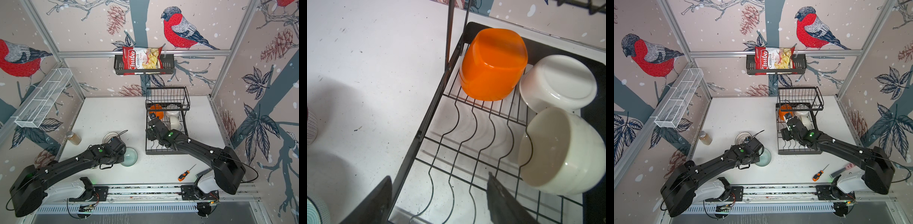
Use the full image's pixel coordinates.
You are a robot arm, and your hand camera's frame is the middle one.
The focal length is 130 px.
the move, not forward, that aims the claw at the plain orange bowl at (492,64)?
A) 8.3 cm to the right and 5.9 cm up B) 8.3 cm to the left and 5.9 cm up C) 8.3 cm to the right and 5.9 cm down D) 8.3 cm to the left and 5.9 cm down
A)
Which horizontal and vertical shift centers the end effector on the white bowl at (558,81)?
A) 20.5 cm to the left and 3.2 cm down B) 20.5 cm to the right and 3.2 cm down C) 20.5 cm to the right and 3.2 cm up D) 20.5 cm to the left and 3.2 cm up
C)
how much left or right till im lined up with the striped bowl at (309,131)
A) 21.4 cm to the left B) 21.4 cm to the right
A)
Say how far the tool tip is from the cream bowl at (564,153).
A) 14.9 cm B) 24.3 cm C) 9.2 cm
A)
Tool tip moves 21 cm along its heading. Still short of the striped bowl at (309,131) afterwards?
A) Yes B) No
B)
